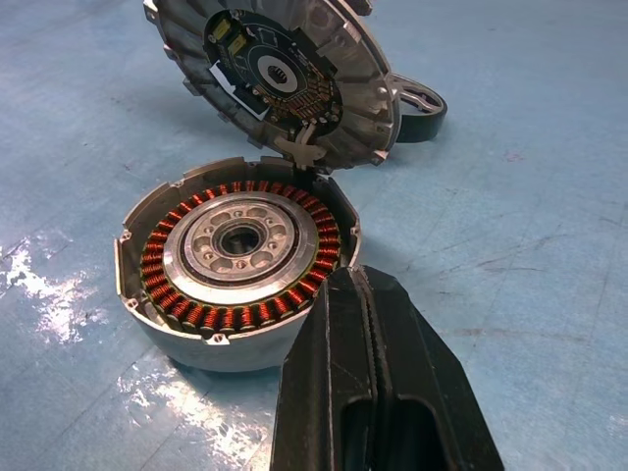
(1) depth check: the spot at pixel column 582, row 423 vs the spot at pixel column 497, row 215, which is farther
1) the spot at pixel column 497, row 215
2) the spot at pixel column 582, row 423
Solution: 1)
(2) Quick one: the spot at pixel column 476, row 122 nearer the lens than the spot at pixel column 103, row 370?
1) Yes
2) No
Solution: 2)
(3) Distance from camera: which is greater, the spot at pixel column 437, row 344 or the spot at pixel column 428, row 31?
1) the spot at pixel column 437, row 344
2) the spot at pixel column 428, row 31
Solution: 2)
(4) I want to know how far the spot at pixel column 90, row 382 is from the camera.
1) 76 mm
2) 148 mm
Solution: 2)
